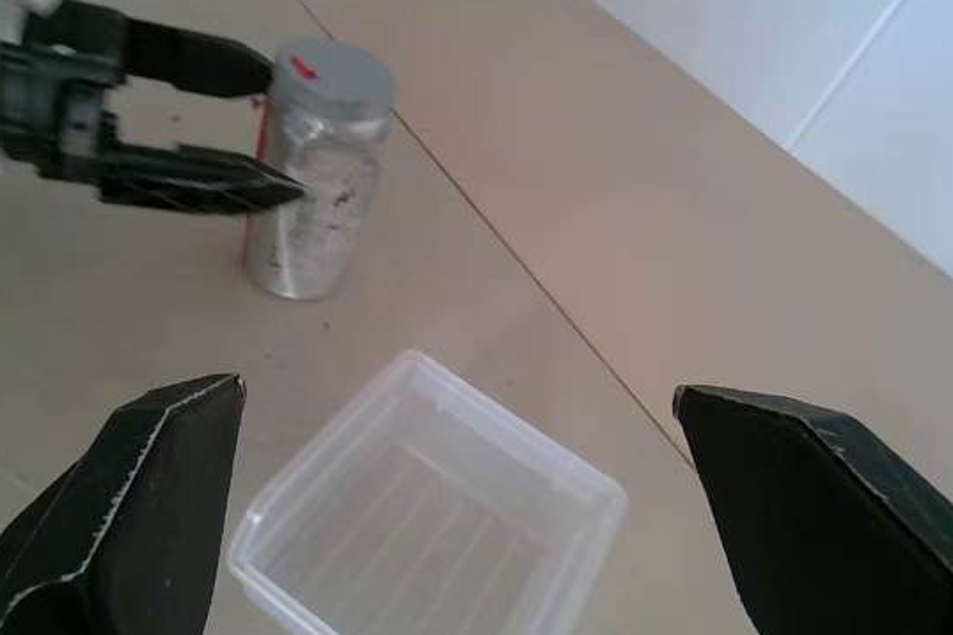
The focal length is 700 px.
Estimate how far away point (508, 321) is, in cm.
37.8
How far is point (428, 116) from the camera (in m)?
0.51
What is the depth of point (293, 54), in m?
0.28
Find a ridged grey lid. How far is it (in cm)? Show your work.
Location: (336, 78)
Opposite edges: (276, 66), (392, 92)
Apparent size = sqrt((392 - 276)^2 + (92 - 66)^2) = 119 px
True size: about 4.7 cm
Distance = focal length * true size / apparent size = 700 * 4.7 / 119 = 27.6 cm
